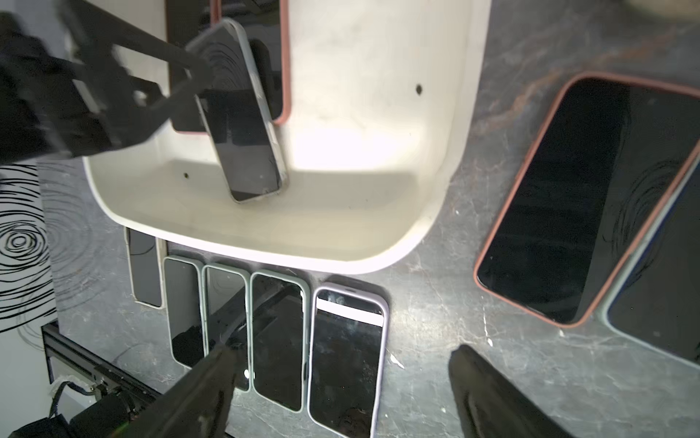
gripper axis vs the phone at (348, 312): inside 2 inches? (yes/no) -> No.
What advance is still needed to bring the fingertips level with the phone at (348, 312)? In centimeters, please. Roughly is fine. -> Something like 12 centimeters.
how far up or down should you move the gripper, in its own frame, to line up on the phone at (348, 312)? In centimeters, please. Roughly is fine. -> Move the gripper 10 centimeters down.
